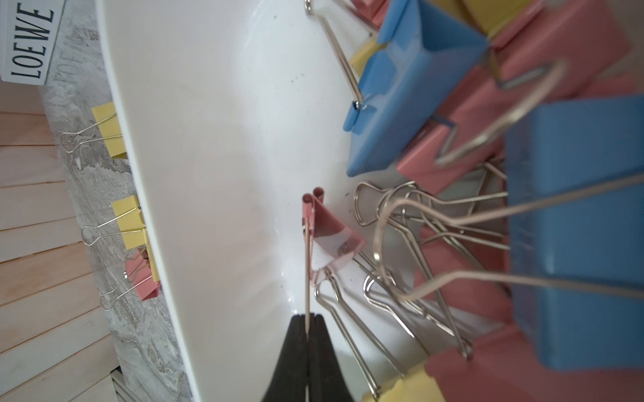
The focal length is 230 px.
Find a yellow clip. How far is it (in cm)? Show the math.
Position in the image: (130, 222)
Opposite edges: (123, 199), (138, 245)
Size in pixels = sqrt((138 - 123)^2 + (245 - 199)^2) = 48 px
True size: about 4.9 cm
Depth = focal length * true size / size in pixels = 230 * 4.9 / 48 = 23.5 cm
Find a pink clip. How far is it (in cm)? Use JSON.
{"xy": [540, 46], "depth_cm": 5.2}
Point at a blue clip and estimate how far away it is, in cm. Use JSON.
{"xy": [575, 144], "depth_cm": 4.5}
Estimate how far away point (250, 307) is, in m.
0.12
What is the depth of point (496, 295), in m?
0.07
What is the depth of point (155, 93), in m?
0.09
